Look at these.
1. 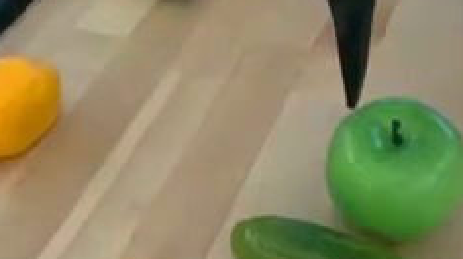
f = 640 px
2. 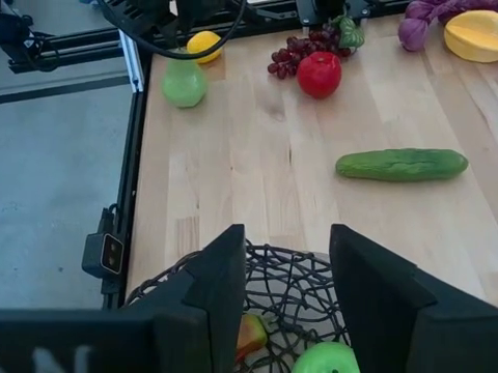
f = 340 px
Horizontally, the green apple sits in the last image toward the right.
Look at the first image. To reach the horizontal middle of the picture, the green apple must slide left.
